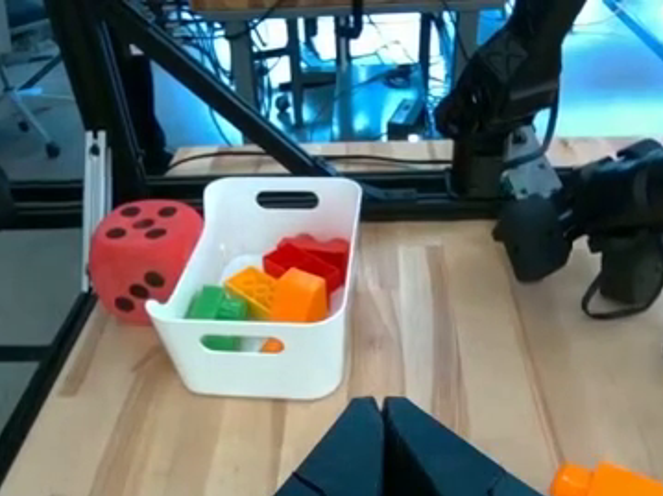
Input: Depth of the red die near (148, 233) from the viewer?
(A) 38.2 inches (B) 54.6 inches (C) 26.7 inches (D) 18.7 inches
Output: D
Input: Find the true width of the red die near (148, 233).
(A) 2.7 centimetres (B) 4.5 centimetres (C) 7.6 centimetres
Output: C
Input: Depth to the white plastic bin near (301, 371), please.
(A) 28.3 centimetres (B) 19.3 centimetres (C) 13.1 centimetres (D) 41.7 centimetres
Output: D
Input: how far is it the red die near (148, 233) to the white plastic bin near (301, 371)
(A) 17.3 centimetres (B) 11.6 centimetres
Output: A
